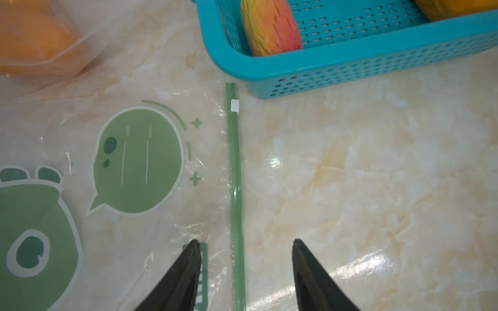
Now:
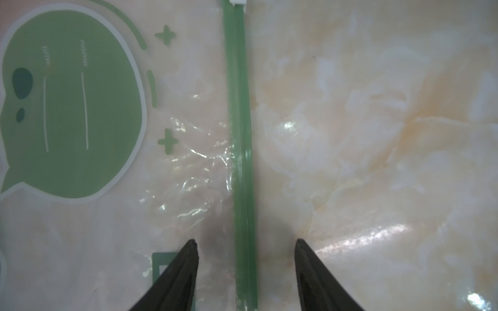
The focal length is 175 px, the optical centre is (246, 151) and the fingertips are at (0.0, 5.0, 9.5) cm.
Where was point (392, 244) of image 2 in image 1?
[315, 233]
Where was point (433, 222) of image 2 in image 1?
[334, 220]
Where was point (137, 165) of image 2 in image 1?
[176, 192]
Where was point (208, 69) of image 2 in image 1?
[218, 141]
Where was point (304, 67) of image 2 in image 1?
[267, 141]
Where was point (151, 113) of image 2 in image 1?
[186, 163]
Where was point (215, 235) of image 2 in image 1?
[220, 231]
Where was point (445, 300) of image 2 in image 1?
[344, 263]
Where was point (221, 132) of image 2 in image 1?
[225, 173]
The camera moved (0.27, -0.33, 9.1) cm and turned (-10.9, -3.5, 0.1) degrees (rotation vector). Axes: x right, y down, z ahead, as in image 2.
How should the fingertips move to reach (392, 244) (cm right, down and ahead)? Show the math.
Same point in image 1: (315, 233)
Lens distortion: small
With the camera's turn undone = (315, 233) rotated by (10.9, 3.5, -0.1) degrees = (323, 197)
Parallax in x = 323 − 392 = -69 px
Pixels from centre = 323 − 246 = 77 px
Depth = (focal length × move right − pixels from centre × move ahead) ÷ parallax = (175 × 0.27 − 77 × 9.1) ÷ (-69) = (47.25 − 700.7) ÷ (-69) = -653.45 ÷ (-69) = 9.5 cm
Right of the camera ≈ 7.9 cm
Down from the camera ≈ 4.7 cm
From the fingertips = (right, down, depth) − fingertips = (7.9, 4.7, 9.5) − (0.0, 5.0, 9.5) = (7.9, -0.3, 0.0) cm
Would closing now pinch that exact spot? no
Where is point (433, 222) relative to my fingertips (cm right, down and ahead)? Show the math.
Same point in image 1: (334, 220)
Lens distortion: small
With the camera's turn undone = (334, 220) rotated by (10.9, 3.5, -0.1) degrees = (343, 185)
Parallax in x = 343 − 433 = -90 px
Pixels from centre = 343 − 246 = 97 px
Depth = (focal length × move right − pixels from centre × move ahead) ÷ parallax = (175 × 0.27 − 97 × 9.1) ÷ (-90) = (47.25 − 882.7) ÷ (-90) = -835.45 ÷ (-90) = 9.3 cm
Right of the camera ≈ 10.0 cm
Down from the camera ≈ 3.5 cm
From the fingertips = (right, down, depth) − fingertips = (10.0, 3.5, 9.3) − (0.0, 5.0, 9.5) = (10.0, -1.5, -0.2) cm
Would closing now pinch that exact spot? no
